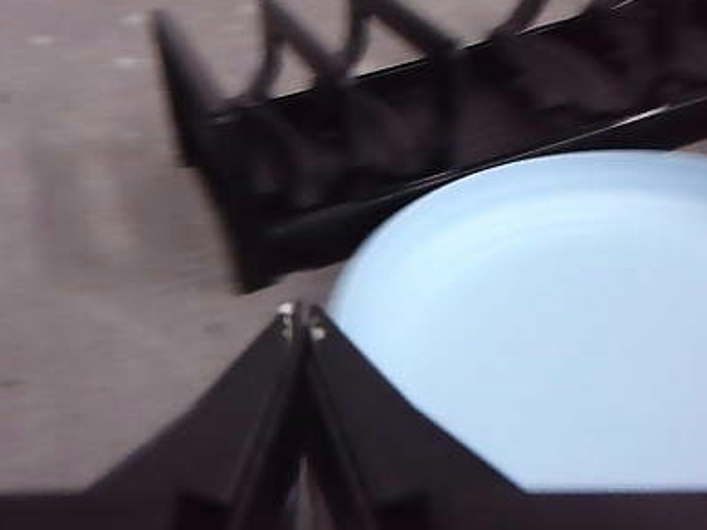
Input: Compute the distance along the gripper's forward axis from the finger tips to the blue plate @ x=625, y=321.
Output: 149 millimeters
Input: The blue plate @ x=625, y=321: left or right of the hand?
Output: Right
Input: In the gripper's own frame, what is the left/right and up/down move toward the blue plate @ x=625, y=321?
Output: Right by 112 millimeters, down by 82 millimeters
